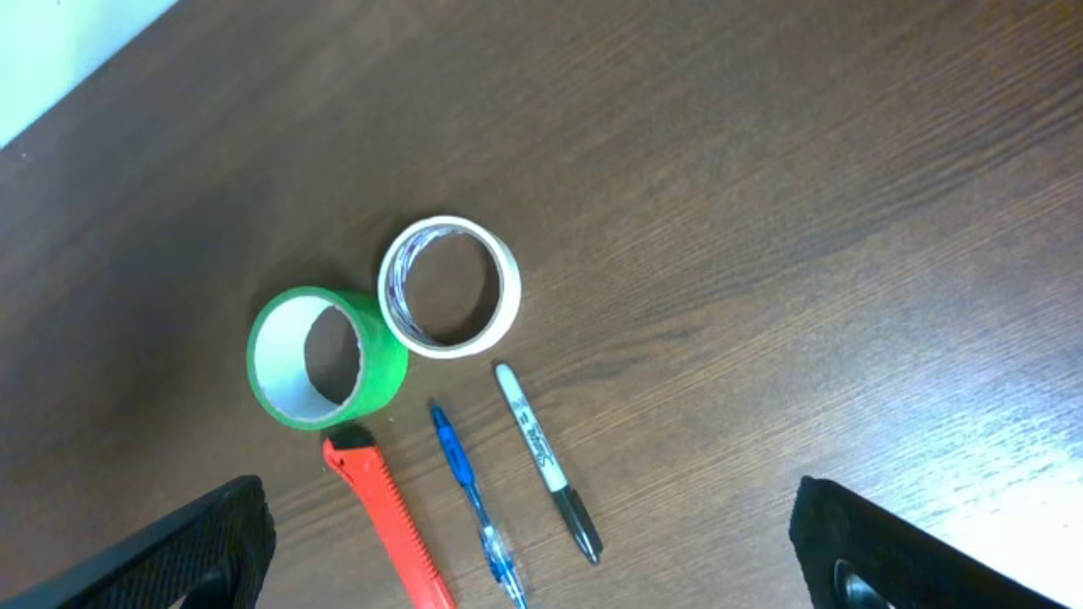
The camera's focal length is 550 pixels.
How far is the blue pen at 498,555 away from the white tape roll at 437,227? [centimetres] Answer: About 21.6 centimetres apart.
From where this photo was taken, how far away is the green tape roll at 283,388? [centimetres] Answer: About 36.4 centimetres from the camera.
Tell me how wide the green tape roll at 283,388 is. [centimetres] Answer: It's about 9.3 centimetres across.
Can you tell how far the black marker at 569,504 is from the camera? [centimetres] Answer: The black marker at 569,504 sits about 34.3 centimetres away.
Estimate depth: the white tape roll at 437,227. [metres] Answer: Depth: 0.357 metres.
